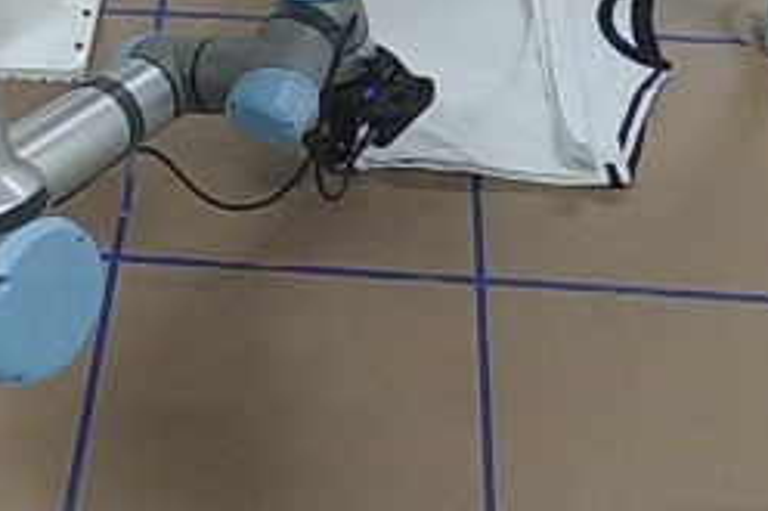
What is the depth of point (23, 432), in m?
1.135
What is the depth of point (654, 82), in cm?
140.6
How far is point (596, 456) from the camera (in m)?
1.121
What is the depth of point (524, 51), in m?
1.436
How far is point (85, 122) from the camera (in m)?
0.996
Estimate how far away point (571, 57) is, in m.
1.431
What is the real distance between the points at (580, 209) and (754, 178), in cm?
21.4
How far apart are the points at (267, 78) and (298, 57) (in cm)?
3.7
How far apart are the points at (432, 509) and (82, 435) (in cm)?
34.9
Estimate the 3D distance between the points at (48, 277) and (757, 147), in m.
0.962
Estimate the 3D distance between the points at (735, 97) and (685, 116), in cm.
7.1
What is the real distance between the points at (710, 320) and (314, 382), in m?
0.432
